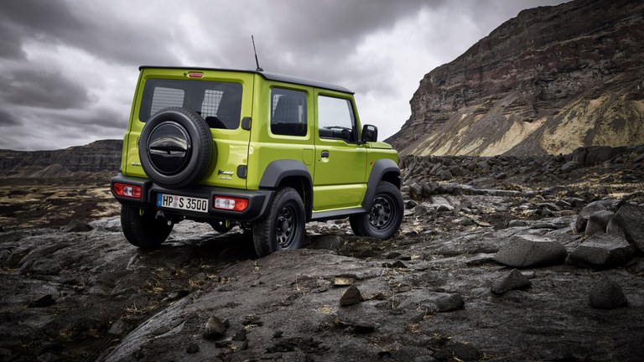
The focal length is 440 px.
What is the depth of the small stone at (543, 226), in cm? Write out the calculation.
Endpoints: (532, 226), (557, 226)
True size ≈ 34.0 cm
Size in the image = 557 − 532 = 25 px
Depth = focal length × true size ÷ size in the image = 440 × 34.0 ÷ 25 = 598.4 cm
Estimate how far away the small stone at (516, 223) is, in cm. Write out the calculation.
Endpoints: (507, 224), (528, 223)
True size ≈ 31.9 cm
Size in the image = √((528 − 507)² + (224 − 223)²) = 21 px
Depth = focal length × true size ÷ size in the image = 440 × 31.9 ÷ 21 = 668.4 cm
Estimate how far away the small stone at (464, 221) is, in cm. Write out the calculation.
Endpoints: (453, 221), (473, 221)
True size ≈ 36.7 cm
Size in the image = 473 − 453 = 20 px
Depth = focal length × true size ÷ size in the image = 440 × 36.7 ÷ 20 = 807.4 cm
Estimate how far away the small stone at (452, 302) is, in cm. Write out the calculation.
Endpoints: (435, 304), (464, 300)
True size ≈ 20.2 cm
Size in the image = √((464 − 435)² + (304 − 300)²) = 29 px
Depth = focal length × true size ÷ size in the image = 440 × 20.2 ÷ 29 = 306.5 cm
